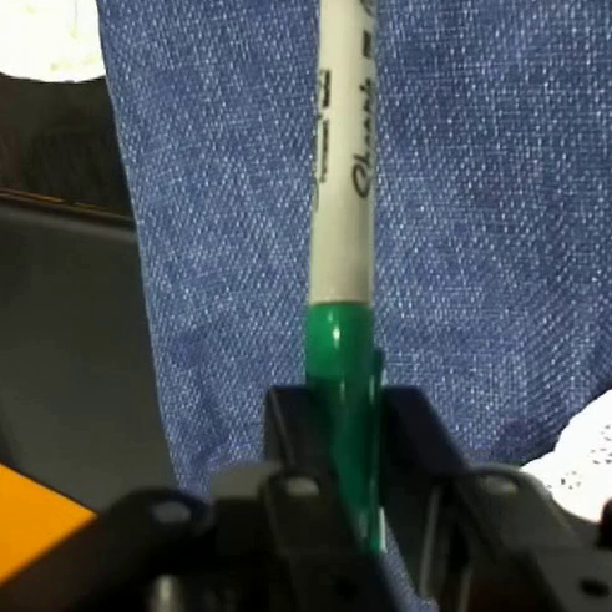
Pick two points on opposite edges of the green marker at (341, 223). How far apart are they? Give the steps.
Real span ≈ 1.1 cm
Opposite edges: (312, 223), (373, 223)
Apparent span = 373 - 312 = 61 px
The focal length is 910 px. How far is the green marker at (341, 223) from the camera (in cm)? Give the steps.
Distance from the camera = focal length · real span / apparent span = 910 · 1.1 / 61 = 16.4 cm
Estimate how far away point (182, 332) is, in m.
0.528
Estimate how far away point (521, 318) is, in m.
0.442
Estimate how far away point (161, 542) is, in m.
0.113
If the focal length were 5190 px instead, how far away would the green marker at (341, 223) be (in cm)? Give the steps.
Distance from the camera = focal length · real span / apparent span = 5190 · 1.1 / 61 = 93.6 cm
